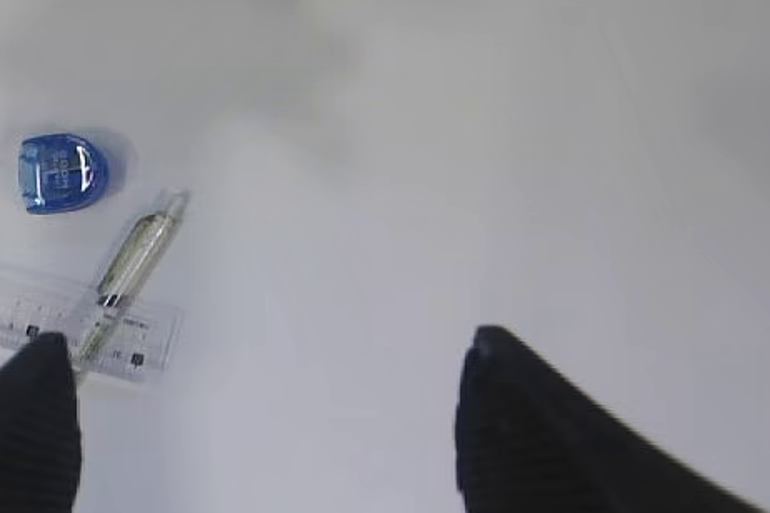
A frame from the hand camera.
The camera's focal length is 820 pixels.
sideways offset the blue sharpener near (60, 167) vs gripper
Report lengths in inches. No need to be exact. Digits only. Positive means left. 4
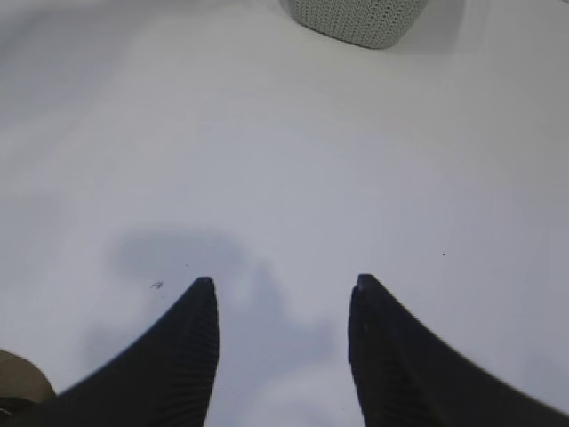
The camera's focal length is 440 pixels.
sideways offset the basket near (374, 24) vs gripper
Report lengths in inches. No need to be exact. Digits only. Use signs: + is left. -4
